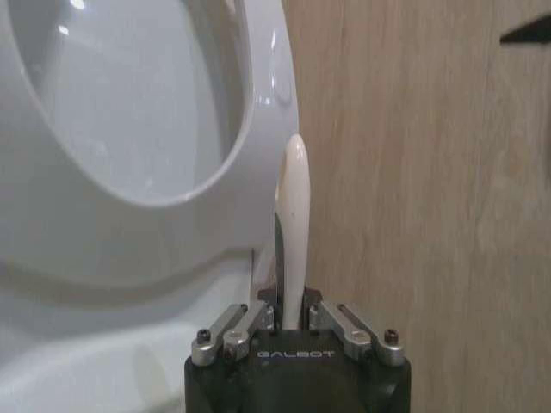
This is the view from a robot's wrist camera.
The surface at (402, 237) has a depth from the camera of 22 inches.
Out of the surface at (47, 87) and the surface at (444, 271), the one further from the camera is the surface at (444, 271).
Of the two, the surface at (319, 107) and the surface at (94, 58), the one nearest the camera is the surface at (94, 58).
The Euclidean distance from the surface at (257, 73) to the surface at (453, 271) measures 17 inches.
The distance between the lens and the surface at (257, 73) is 12 inches.
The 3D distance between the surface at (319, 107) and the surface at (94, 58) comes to 20 inches.
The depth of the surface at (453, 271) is 19 inches.
